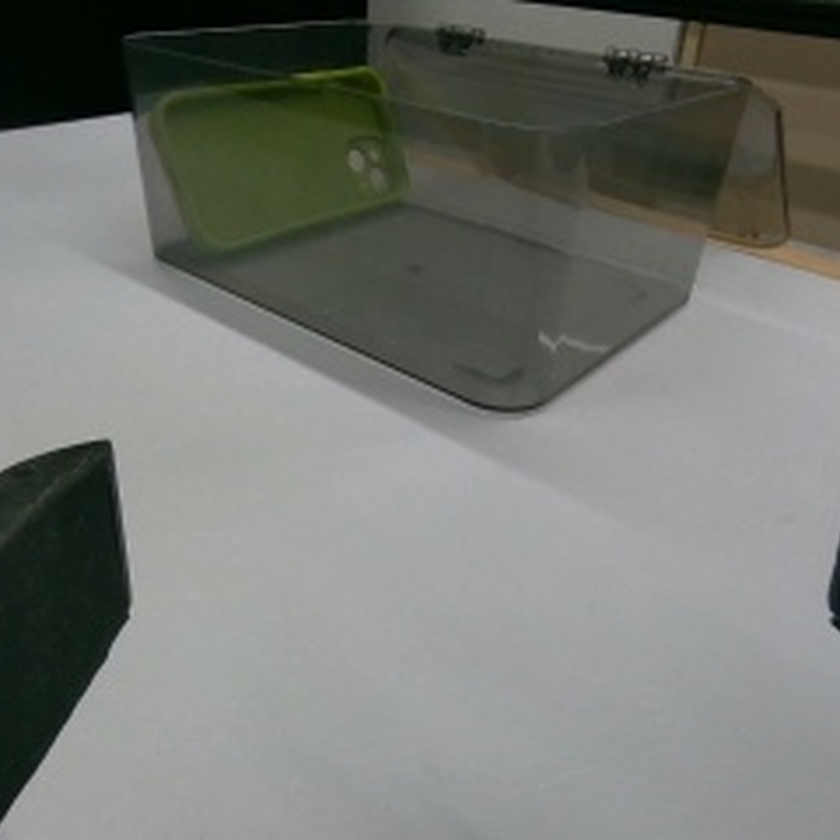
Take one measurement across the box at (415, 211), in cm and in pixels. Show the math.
True span ≈ 25.0 cm
Edge pixels: (146, 176), (701, 249)
Span in pixels = √((701 − 146)² + (249 − 176)²) = 560 px
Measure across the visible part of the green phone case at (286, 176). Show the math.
True span ≈ 5.3 cm
Edge pixels: (260, 83), (301, 228)
Span in pixels = √((301 − 260)² + (228 − 83)²) = 151 px
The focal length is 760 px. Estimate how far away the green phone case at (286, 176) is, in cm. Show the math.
Distance = focal length × true span ÷ span in pixels = 760 × 5.3 ÷ 151 = 26.7 cm
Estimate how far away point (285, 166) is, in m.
0.284
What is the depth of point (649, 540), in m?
0.220
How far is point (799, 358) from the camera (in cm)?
32.0
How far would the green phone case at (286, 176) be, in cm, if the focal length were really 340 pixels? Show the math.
Distance = focal length × true span ÷ span in pixels = 340 × 5.3 ÷ 151 = 11.9 cm
